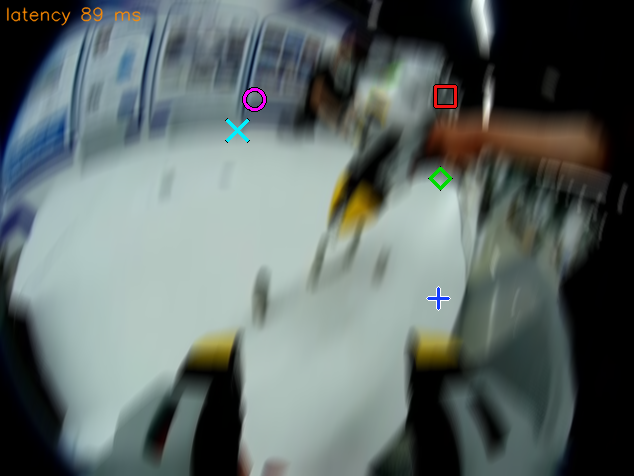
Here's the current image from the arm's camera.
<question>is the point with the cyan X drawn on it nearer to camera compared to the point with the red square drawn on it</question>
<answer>yes</answer>
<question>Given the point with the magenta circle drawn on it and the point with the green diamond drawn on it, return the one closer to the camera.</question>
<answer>The nearer one is the point with the green diamond drawn on it.</answer>
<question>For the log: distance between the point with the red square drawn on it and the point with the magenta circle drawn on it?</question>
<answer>About 272.4 cm apart.</answer>
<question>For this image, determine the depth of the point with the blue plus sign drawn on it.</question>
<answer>Its depth is about 30.3 cm.</answer>
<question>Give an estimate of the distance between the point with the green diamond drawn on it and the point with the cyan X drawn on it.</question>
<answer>Approximately 127.8 cm.</answer>
